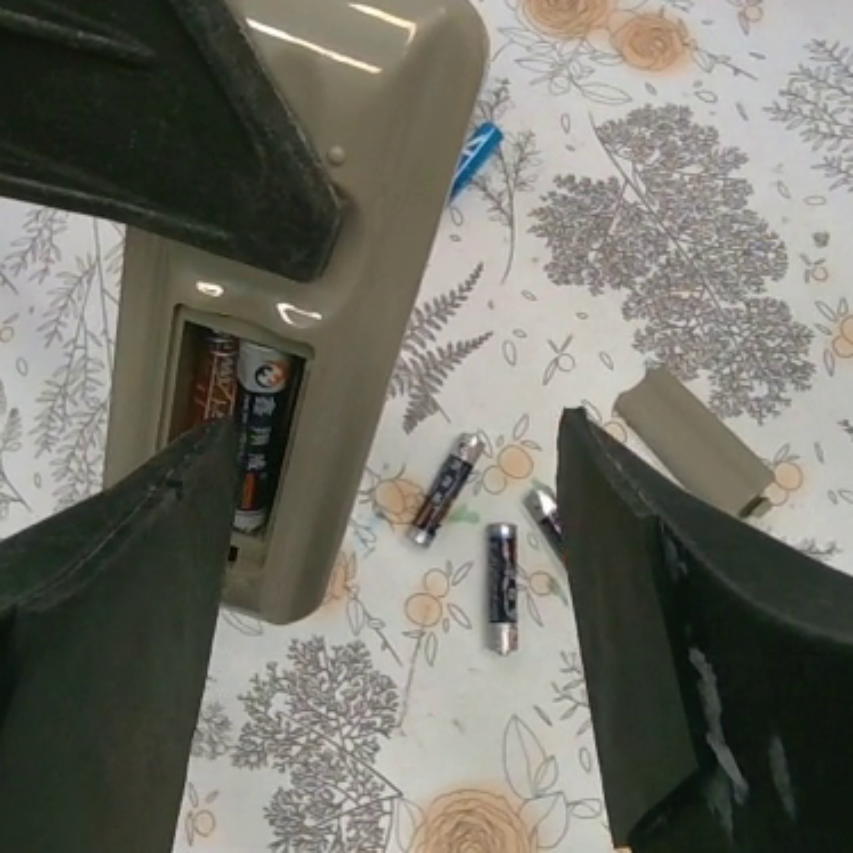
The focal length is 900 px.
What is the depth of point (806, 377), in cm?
32.0
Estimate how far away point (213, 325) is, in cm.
14.7
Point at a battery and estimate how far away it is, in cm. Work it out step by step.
Location: (502, 537)
Opposite edges: (501, 523), (501, 653)
Apparent size = 653 − 523 = 130 px
Actual size ≈ 4.3 cm
Distance from the camera = focal length × actual size ÷ apparent size = 900 × 4.3 ÷ 130 = 29.8 cm
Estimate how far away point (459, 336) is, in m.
0.341
